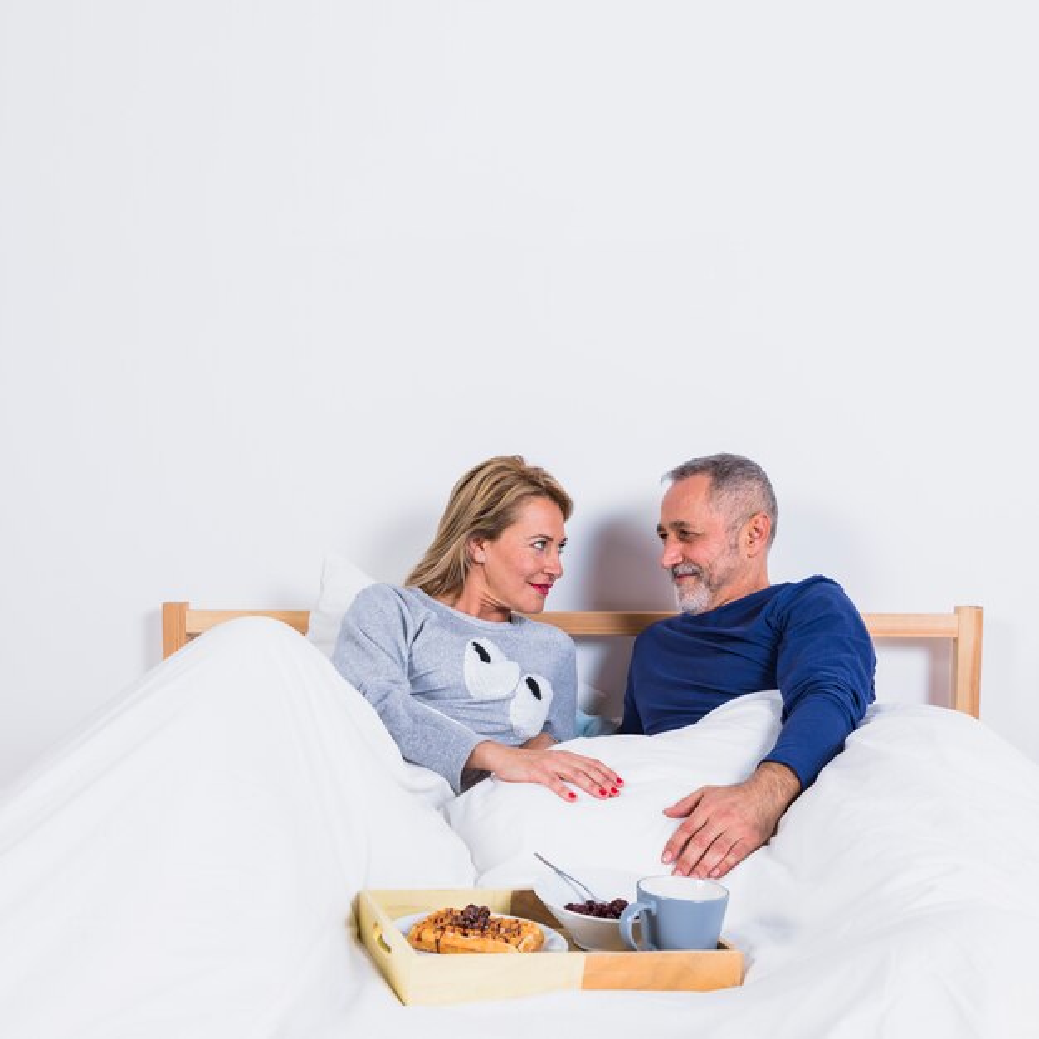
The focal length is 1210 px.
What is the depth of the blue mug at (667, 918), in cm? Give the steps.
Opposite edges: (620, 916), (725, 916)
Real size: about 9.1 cm
Size in the image = 725 - 620 = 105 px
Depth = focal length * real size / size in the image = 1210 * 9.1 / 105 = 104.9 cm
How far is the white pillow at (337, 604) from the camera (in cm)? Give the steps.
Opposite edges: (353, 564), (310, 642)
Real size: about 14.1 cm
Size in the image = sqrt((353 - 310)^2 + (642 - 564)^2) = 89 px
Depth = focal length * real size / size in the image = 1210 * 14.1 / 89 = 191.7 cm
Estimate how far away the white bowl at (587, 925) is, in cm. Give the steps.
Opposite edges: (532, 887), (635, 887)
Real size: about 9.7 cm
Size in the image = 635 - 532 = 103 px
Depth = focal length * real size / size in the image = 1210 * 9.7 / 103 = 114.0 cm
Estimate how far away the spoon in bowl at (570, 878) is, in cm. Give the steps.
Opposite edges: (537, 852), (596, 902)
Real size: about 7.6 cm
Size in the image = sqrt((596 - 537)^2 + (902 - 852)^2) = 77 px
Depth = focal length * real size / size in the image = 1210 * 7.6 / 77 = 119.4 cm
